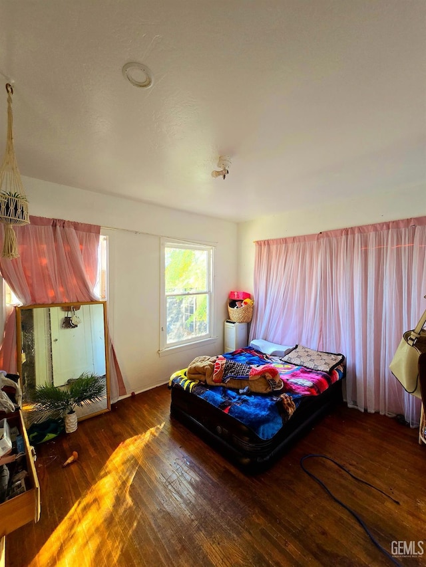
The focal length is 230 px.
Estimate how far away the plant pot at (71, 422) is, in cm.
228.3
